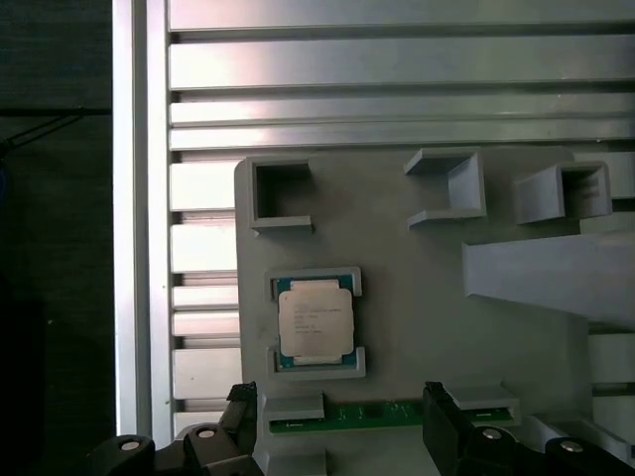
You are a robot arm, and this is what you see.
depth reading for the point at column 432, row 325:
0.24 metres
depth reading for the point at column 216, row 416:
0.25 metres
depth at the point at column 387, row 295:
0.25 metres
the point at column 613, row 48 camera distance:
0.26 metres
